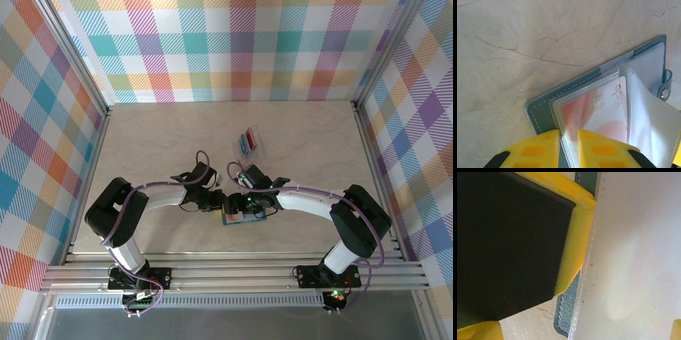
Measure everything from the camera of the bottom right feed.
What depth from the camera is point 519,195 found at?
0.244 ft

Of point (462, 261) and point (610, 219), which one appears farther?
point (610, 219)

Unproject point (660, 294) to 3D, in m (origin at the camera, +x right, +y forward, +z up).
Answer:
(0.040, 0.119, -0.017)

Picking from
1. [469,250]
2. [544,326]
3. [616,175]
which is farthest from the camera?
[544,326]

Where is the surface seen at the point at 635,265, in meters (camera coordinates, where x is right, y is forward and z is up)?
(0.030, 0.122, -0.004)

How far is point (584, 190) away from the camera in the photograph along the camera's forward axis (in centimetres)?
12.4

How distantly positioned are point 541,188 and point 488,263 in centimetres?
2.7

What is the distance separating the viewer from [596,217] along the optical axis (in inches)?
4.97

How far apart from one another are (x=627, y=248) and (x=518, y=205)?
6.2 cm

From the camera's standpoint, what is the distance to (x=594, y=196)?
12.9 cm

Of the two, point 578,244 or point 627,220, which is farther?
point 627,220

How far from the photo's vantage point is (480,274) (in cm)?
8.4

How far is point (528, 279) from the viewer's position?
0.299 feet

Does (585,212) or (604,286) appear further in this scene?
(604,286)

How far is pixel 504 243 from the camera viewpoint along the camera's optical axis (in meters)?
0.080

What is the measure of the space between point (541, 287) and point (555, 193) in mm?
33

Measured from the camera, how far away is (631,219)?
0.117 metres

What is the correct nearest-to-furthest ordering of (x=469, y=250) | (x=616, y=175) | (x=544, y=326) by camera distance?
(x=469, y=250), (x=616, y=175), (x=544, y=326)

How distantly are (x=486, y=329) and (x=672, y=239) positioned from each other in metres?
0.077

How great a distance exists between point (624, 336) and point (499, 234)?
87mm

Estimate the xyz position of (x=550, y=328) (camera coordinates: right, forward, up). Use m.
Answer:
(-0.011, 0.171, -0.044)

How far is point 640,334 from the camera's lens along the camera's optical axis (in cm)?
13.1
